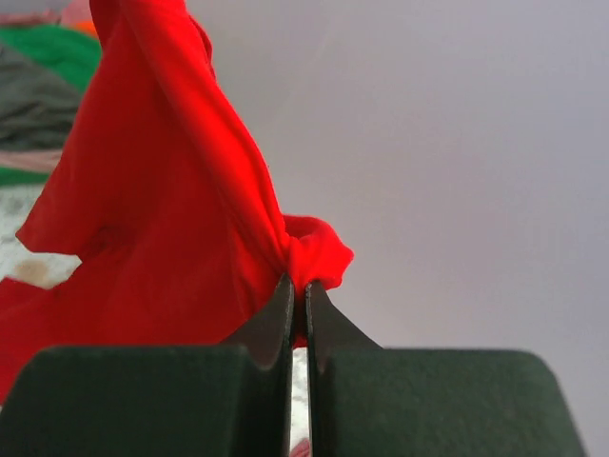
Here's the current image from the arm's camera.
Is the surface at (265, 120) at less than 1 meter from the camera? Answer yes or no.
Yes
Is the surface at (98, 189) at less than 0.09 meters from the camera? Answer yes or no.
No
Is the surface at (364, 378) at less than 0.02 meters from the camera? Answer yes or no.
No
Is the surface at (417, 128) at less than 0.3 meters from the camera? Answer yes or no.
No
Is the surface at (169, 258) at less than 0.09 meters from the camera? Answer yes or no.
No
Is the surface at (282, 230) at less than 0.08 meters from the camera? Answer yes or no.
No
